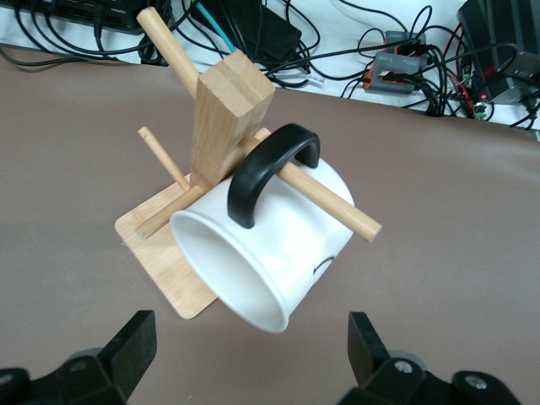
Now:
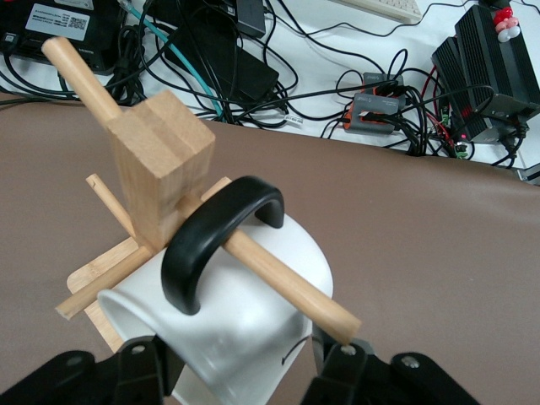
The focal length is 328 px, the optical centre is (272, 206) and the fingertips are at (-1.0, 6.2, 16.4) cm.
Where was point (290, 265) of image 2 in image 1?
[329, 188]
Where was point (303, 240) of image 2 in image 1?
[333, 177]
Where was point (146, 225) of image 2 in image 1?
[208, 163]
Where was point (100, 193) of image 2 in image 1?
[150, 144]
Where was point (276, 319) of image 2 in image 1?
[313, 234]
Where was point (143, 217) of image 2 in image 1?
[207, 155]
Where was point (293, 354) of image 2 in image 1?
[321, 269]
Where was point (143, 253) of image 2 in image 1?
[198, 190]
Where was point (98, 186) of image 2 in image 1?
[148, 137]
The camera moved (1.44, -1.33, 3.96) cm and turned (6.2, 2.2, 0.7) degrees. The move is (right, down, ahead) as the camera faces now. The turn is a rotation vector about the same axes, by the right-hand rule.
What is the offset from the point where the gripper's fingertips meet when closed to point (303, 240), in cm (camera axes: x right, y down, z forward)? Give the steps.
Same point in image 1: (333, 177)
Lens distortion: small
Corrected for the turn = (333, 177) rotated by (-6.2, -2.2, -0.7) degrees = (320, 212)
Parallax in y = 212 − 240 = -28 px
Pixels from centre = 212 − 206 = 6 px
Depth = (focal length × move down − pixels from centre × move ahead) ÷ parallax = (328 × (-1.33) − 6 × 3.96) ÷ (-28) = (-436.24 − 23.76) ÷ (-28) = -460 ÷ (-28) = 16.4 cm
Right of the camera = (x − centre x) × depth ÷ focal length = (303 − 272) × 16.4 ÷ 328 = 1.5 cm
Down from the camera = (y − centre y) × depth ÷ focal length = (240 − 206) × 16.4 ÷ 328 = 1.7 cm
From the fingertips = (right, down, depth) − fingertips = (1.5, 1.7, 16.4) − (-1.0, 6.2, 16.4) = (2.5, -4.5, 0.0) cm
If I closed now, would that point be between the fingertips? no
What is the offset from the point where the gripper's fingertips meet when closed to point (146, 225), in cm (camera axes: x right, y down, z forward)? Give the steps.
Same point in image 1: (208, 163)
Lens distortion: small
Corrected for the turn = (208, 163) rotated by (-6.2, -2.2, -0.7) degrees = (195, 199)
Parallax in x = 195 − 146 = 49 px
Pixels from centre = 195 − 272 = -77 px
Depth = (focal length × move right − pixels from centre × move ahead) ÷ parallax = (328 × 1.44 − (-77) × 3.96) ÷ 49 = (472.32 − (-304.92)) ÷ 49 = 777.24 ÷ 49 = 15.9 cm
Right of the camera = (x − centre x) × depth ÷ focal length = (146 − 272) × 15.9 ÷ 328 = -6.1 cm
Down from the camera = (y − centre y) × depth ÷ focal length = (225 − 206) × 15.9 ÷ 328 = 0.9 cm
From the fingertips = (right, down, depth) − fingertips = (-6.1, 0.9, 15.9) − (-1.0, 6.2, 16.4) = (-5.1, -5.3, -0.5) cm
If I closed now, would that point be between the fingertips? no
